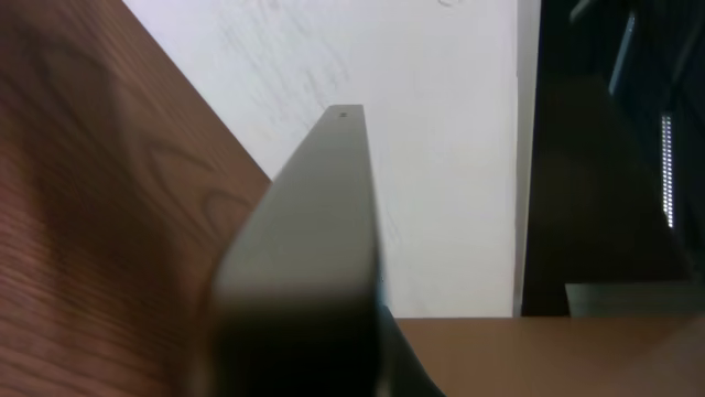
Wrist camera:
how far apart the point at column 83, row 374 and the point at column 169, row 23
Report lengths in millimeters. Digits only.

329

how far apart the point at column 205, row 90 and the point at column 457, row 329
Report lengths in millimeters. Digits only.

922

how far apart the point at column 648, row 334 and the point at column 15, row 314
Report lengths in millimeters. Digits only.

1137

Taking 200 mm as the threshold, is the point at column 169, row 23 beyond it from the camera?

Yes.

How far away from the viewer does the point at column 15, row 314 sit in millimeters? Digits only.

244

